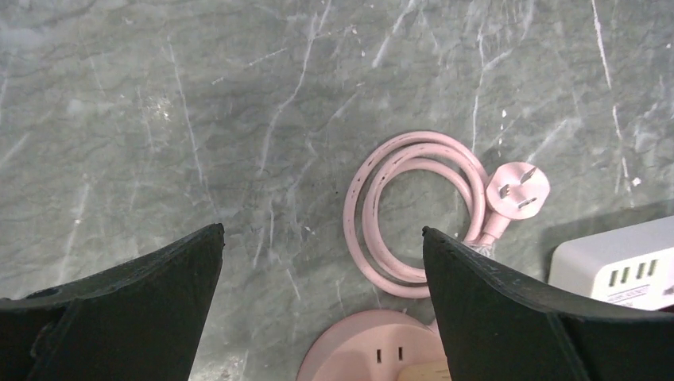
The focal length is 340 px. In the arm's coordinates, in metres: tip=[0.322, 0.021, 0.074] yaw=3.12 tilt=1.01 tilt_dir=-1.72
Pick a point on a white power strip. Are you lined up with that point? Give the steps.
White power strip: at (620, 270)
Where the gripper would land if lowered straight down: (305, 232)
Offset right in the image: about 0.190 m
Offset up in the image: about -0.022 m
Image right, in the arm's axes = (cos(yaw), sin(yaw)) = (cos(3.12), sin(3.12)) = (-1.000, 0.022)
Image up, in the arm's axes = (-sin(yaw), cos(yaw)) = (-0.022, -1.000)
Move = offset right * image right + offset up * image up = 0.190 * (-1.000, 0.022) + (-0.022) * (-0.022, -1.000) = (-0.190, 0.026) m
Target = tip + move = (0.322, 0.021) + (-0.190, 0.026) = (0.132, 0.047) m
Distance to move = sqrt((-0.190)^2 + 0.026^2) = 0.192 m
Lined up (within 0.02 m)? 0.192 >= 0.02, so no
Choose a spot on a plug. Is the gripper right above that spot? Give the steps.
Plug: at (518, 189)
Where the gripper would land if lowered straight down: (305, 232)
Offset right in the image: about 0.127 m
Offset up in the image: about 0.028 m
Image right, in the arm's axes = (cos(yaw), sin(yaw)) = (cos(3.12), sin(3.12)) = (-1.000, 0.022)
Image up, in the arm's axes = (-sin(yaw), cos(yaw)) = (-0.022, -1.000)
Move = offset right * image right + offset up * image up = 0.127 * (-1.000, 0.022) + 0.028 * (-0.022, -1.000) = (-0.128, -0.025) m
Target = tip + move = (0.322, 0.021) + (-0.128, -0.025) = (0.194, -0.004) m
Distance to move = sqrt((-0.128)^2 + (-0.025)^2) = 0.130 m
Lined up (within 0.02 m)? 0.130 >= 0.02, so no
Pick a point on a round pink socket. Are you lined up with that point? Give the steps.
Round pink socket: at (358, 353)
Where the gripper would land if lowered straight down: (305, 232)
Offset right in the image: about 0.026 m
Offset up in the image: about -0.065 m
Image right, in the arm's axes = (cos(yaw), sin(yaw)) = (cos(3.12), sin(3.12)) = (-1.000, 0.022)
Image up, in the arm's axes = (-sin(yaw), cos(yaw)) = (-0.022, -1.000)
Move = offset right * image right + offset up * image up = 0.026 * (-1.000, 0.022) + (-0.065) * (-0.022, -1.000) = (-0.025, 0.066) m
Target = tip + move = (0.322, 0.021) + (-0.025, 0.066) = (0.297, 0.087) m
Distance to move = sqrt((-0.025)^2 + 0.066^2) = 0.071 m
Lined up (within 0.02 m)? 0.071 >= 0.02, so no
